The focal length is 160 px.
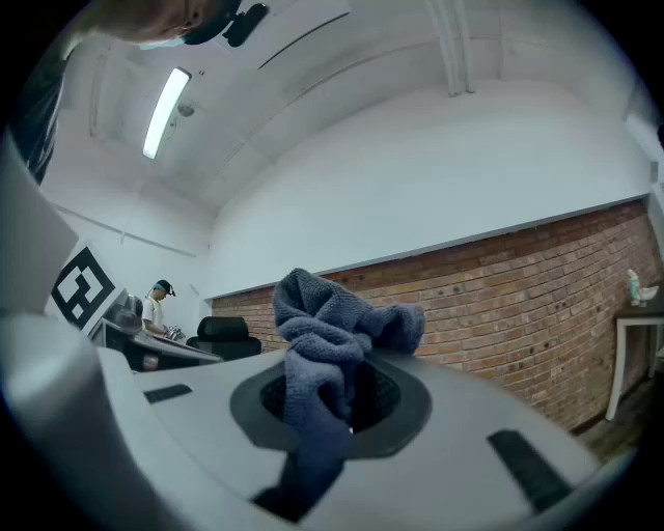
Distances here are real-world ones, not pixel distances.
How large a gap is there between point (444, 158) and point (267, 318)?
1.888 metres

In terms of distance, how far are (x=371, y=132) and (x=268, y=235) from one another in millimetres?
1345

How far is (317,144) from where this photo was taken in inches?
57.24

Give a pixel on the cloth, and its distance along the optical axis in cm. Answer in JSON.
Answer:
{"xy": [330, 348], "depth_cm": 7.2}

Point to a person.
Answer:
[158,306]

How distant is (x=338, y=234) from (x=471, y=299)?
0.858 meters

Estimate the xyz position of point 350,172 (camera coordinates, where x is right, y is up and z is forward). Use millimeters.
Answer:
(113, 707, 1098)

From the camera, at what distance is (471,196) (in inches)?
25.26

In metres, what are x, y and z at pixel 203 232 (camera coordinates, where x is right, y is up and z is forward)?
(-2.443, 0.596, 2.383)

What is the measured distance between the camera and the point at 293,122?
143.3 cm

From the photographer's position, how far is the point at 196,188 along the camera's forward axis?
2.043 metres

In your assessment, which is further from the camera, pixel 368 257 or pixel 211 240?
pixel 211 240

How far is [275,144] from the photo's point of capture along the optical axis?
1665 mm

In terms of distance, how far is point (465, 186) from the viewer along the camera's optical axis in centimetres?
66.6

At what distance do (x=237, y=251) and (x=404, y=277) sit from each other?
1817 mm

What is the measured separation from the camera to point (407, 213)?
0.810 m

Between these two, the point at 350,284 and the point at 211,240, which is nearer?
the point at 350,284

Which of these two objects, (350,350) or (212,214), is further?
(212,214)

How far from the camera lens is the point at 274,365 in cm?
6.9
